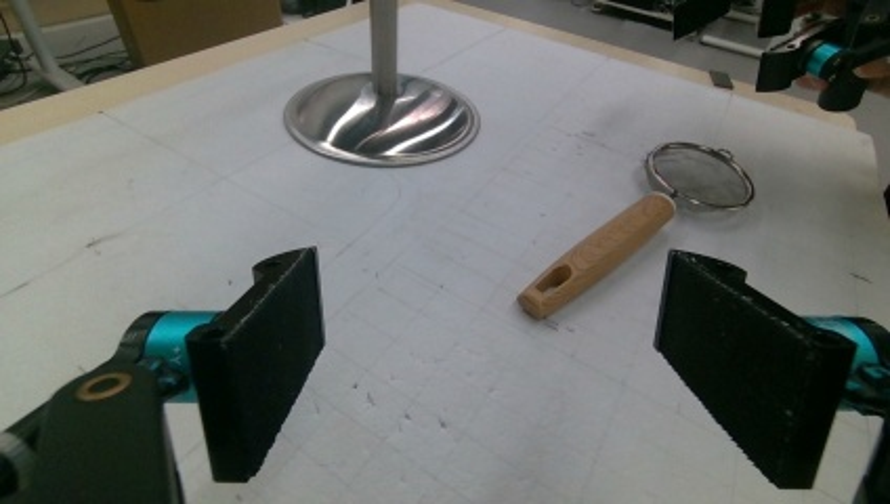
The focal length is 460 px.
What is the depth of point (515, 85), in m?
0.421
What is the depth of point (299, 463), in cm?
16.5
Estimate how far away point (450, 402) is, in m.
0.188
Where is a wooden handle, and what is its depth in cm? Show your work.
Pixel: (613, 242)
Edges: (586, 239), (610, 271)
Size in pixels = √((610 - 586)² + (271 - 239)²) = 40 px
Physical size ≈ 2.1 cm
Distance = focal length · physical size / size in pixels = 460 · 2.1 / 40 = 24.1 cm
